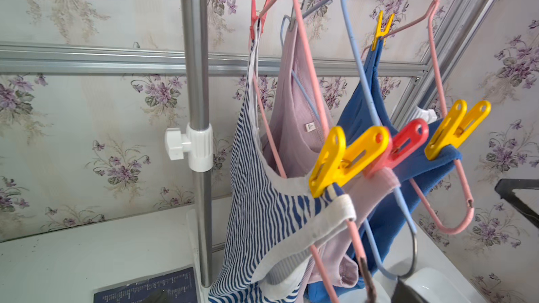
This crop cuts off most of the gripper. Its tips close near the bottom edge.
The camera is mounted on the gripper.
The approach-axis offset between the TCP and the red clothespin located at (x=410, y=138) is 91 mm.
The approach-axis offset between the TCP and the yellow clothespin located at (x=458, y=126) is 122 mm.
Relative to the jaws, the side-to-side position of the yellow clothespin located at (x=458, y=126) is 146 mm to the right.
